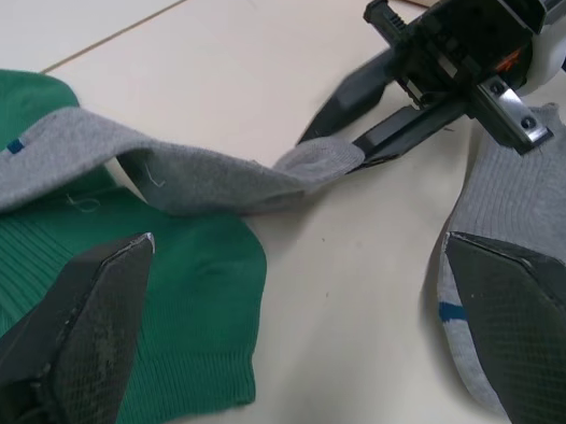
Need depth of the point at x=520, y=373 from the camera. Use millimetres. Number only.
76
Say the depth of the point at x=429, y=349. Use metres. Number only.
0.182
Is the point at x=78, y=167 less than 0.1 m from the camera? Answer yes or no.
No
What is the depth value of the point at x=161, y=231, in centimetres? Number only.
17.7
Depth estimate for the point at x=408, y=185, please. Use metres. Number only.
0.242
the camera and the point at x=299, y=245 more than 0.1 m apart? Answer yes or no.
Yes
